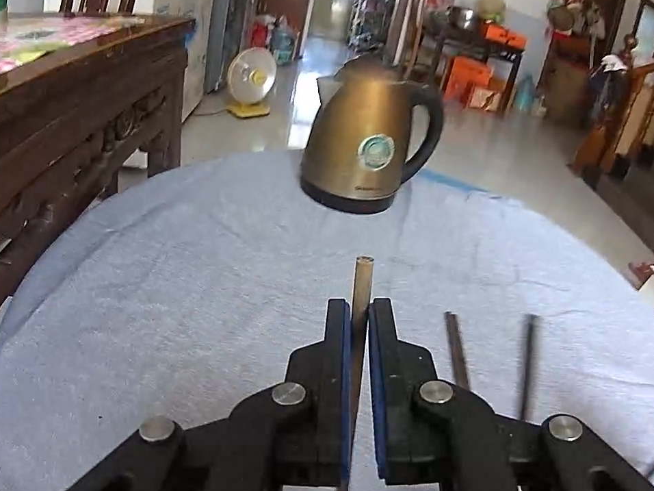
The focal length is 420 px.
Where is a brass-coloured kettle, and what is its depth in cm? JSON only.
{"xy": [354, 167], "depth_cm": 58.3}
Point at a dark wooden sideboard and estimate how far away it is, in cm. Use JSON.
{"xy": [27, 161], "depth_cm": 34.5}
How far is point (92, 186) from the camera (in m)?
0.520
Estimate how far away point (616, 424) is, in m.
0.340
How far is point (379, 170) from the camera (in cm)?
59.1
